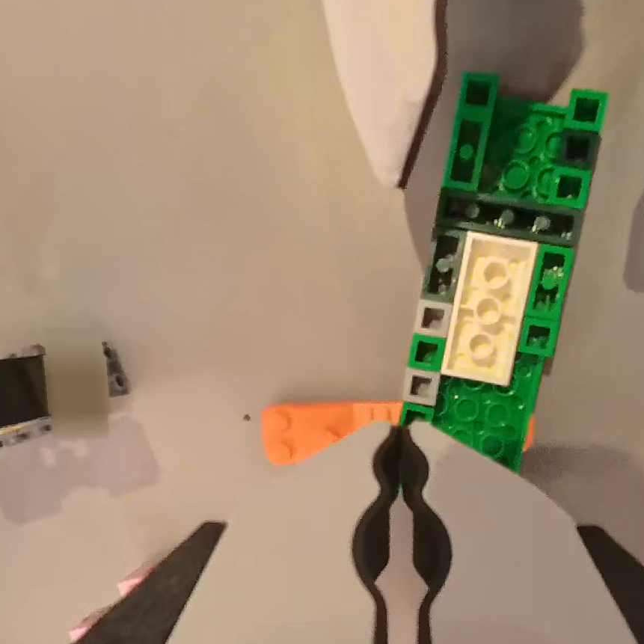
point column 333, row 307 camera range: 17.0 cm.
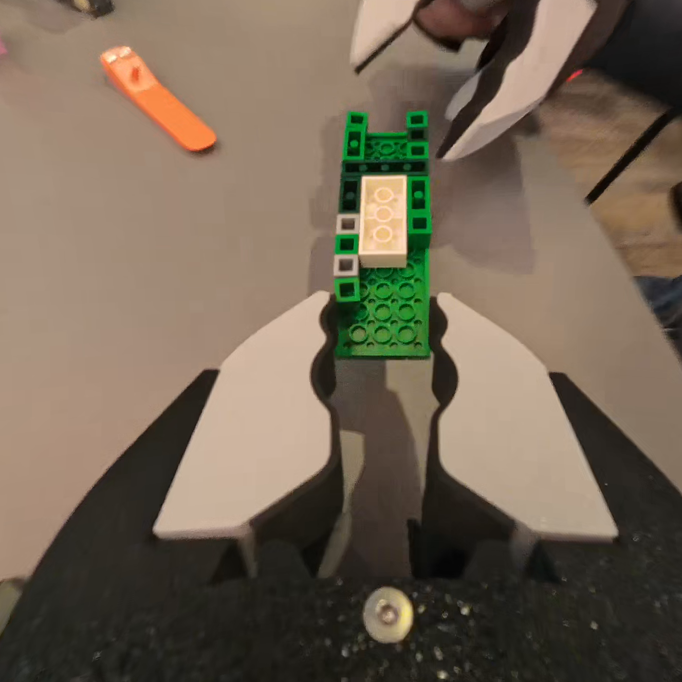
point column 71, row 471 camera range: 14.7 cm.
